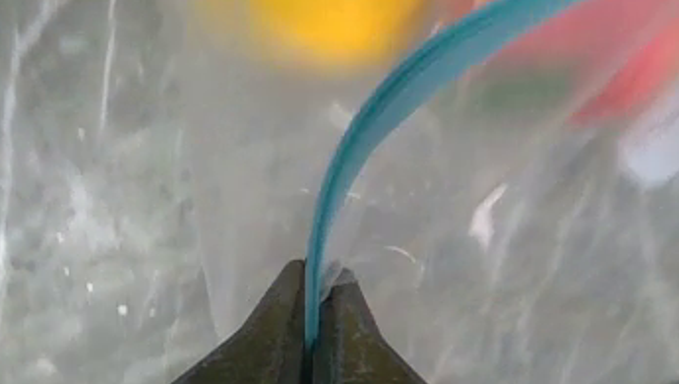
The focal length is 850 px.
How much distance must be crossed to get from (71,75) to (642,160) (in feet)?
0.79

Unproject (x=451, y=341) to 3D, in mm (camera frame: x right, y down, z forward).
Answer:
(49, 65, 370)

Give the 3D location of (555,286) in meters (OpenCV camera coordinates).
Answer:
(0.097, 0.042, 0.379)

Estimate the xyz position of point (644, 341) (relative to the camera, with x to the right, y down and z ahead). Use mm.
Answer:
(148, 72, 407)

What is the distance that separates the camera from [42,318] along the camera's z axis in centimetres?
30.8

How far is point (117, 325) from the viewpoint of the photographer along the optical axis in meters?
0.32

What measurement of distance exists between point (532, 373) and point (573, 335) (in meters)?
0.03

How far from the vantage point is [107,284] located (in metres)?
0.31

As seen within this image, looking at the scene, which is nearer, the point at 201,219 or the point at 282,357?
the point at 282,357

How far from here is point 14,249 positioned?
0.30m

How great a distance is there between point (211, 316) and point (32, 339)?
6.5 centimetres

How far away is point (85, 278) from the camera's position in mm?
308

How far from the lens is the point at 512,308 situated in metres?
0.38

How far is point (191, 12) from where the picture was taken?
0.956 feet

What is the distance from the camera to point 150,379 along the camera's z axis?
1.080 feet

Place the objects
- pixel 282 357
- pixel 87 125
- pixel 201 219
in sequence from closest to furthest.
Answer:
pixel 282 357
pixel 87 125
pixel 201 219

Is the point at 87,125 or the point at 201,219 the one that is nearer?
the point at 87,125

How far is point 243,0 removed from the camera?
0.968ft

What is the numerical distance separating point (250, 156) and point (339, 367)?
0.22m

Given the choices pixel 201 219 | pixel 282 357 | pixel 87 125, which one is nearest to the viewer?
pixel 282 357

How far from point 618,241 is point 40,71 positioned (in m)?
0.25

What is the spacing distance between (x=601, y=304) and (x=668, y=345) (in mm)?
52
